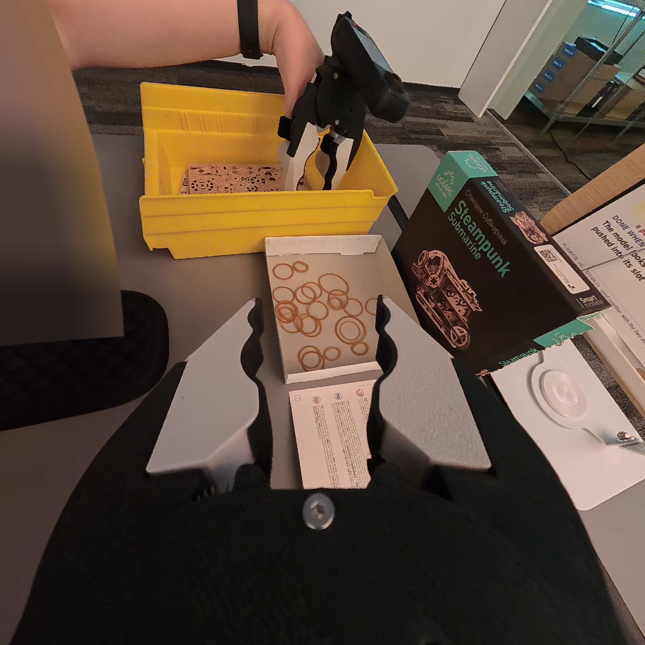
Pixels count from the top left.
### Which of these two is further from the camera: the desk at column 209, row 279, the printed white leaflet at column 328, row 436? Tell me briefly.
The desk is the more distant one.

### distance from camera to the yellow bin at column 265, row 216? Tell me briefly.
31.4 centimeters, roughly.

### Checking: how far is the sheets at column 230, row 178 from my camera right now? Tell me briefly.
Around 41.5 centimeters.

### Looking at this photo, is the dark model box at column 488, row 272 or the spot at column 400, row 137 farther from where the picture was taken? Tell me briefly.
Looks like the spot at column 400, row 137.

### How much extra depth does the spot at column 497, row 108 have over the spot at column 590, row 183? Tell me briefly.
By about 245.3 centimeters.

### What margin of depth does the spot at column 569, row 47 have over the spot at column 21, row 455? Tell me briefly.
208.7 centimeters.

